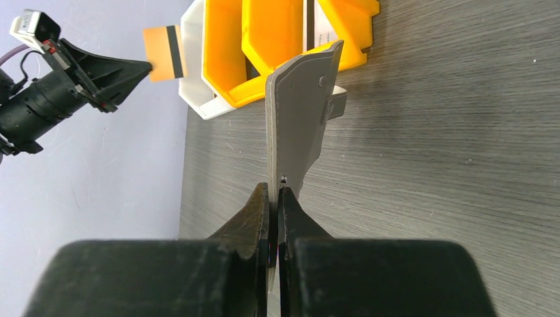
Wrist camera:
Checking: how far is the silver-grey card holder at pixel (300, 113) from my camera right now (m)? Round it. About 0.13m.
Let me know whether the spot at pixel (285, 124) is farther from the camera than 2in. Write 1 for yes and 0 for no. 1
